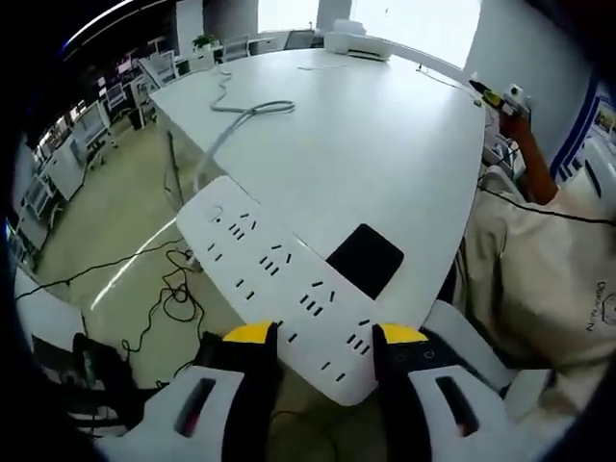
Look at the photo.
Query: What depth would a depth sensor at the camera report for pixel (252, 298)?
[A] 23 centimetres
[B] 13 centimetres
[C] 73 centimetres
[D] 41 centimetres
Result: B
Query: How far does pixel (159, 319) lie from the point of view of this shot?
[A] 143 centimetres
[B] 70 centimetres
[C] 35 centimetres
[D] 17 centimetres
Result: B
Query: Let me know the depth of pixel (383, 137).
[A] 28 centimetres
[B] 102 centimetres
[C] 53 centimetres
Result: A
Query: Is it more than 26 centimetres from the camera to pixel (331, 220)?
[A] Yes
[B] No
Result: B
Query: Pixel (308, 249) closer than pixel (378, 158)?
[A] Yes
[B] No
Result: A
